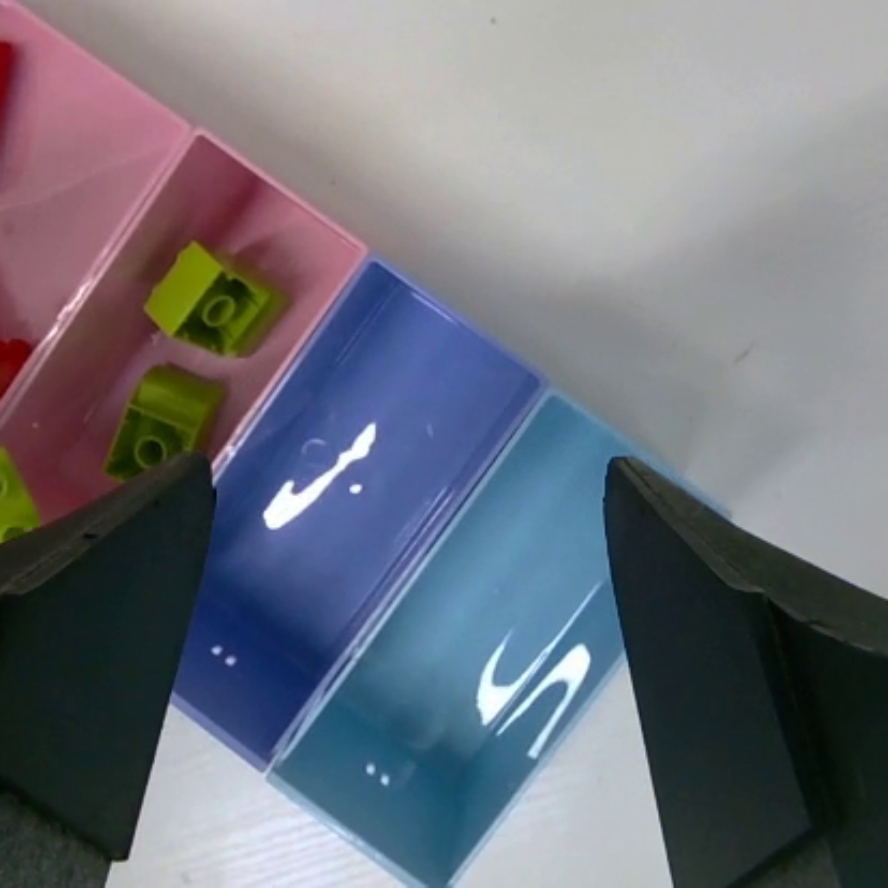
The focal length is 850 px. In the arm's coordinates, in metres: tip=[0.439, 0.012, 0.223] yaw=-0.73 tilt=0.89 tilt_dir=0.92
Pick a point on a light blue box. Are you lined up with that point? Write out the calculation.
Light blue box: pixel (548, 567)
Spot straight below the gripper: (478, 422)
Offset right in the image ≈ 0.029 m
Offset up in the image ≈ -0.060 m
Image right, in the arm's axes = (cos(yaw), sin(yaw)) = (cos(-0.73), sin(-0.73)) = (0.745, -0.667)
Image up, in the arm's axes = (-sin(yaw), cos(yaw)) = (0.667, 0.745)
Move = offset right × image right + offset up × image up = 0.029 × (0.745, -0.667) + (-0.060) × (0.667, 0.745) = (-0.018, -0.064) m
New position = tip + move = (0.439, 0.012) + (-0.018, -0.064) = (0.421, -0.052) m
Length of the move = √((-0.018)² + (-0.064)²) = 0.066 m
Lined up (within 0.02 m)? 0.066 ≥ 0.02, so no
